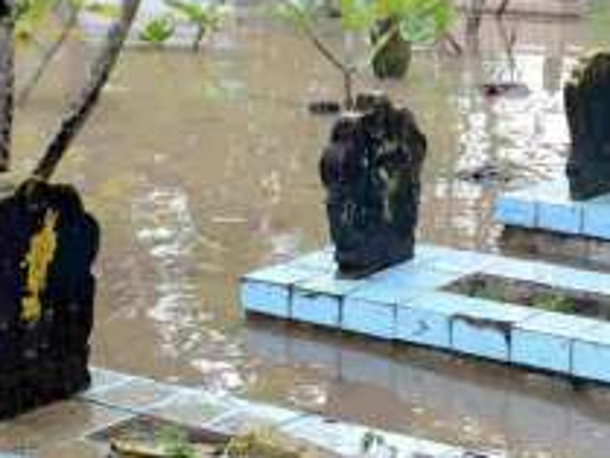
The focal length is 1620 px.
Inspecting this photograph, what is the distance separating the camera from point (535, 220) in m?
8.01

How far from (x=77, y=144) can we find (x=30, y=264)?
560 centimetres

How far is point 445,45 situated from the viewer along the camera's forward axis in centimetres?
1598

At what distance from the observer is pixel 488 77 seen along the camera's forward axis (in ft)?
47.4

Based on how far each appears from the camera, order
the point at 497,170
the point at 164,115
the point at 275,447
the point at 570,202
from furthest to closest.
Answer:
the point at 164,115, the point at 497,170, the point at 570,202, the point at 275,447

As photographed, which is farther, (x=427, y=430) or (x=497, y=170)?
(x=497, y=170)

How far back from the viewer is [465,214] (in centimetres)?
875

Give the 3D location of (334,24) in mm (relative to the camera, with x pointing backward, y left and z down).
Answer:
(-17298, -316, -2144)

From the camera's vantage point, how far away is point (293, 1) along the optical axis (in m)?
11.6

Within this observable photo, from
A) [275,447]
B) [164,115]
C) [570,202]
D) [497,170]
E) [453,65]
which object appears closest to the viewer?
[275,447]

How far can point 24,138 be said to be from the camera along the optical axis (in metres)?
10.7

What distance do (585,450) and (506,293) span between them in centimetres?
144

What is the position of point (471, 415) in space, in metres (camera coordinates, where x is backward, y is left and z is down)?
(-5.55, -0.57, 0.64)

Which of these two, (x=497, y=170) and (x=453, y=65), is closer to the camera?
(x=497, y=170)

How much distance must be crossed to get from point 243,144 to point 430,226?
2.40 meters

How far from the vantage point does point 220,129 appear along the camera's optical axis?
1109 centimetres

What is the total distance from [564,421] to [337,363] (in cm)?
103

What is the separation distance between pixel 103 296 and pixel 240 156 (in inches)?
134

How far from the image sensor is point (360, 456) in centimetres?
458

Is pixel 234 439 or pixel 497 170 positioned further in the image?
pixel 497 170

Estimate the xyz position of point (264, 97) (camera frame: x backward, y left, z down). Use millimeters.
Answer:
(-12700, 310, -1011)

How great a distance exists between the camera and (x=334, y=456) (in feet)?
15.0

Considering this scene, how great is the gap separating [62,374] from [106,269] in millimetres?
2186
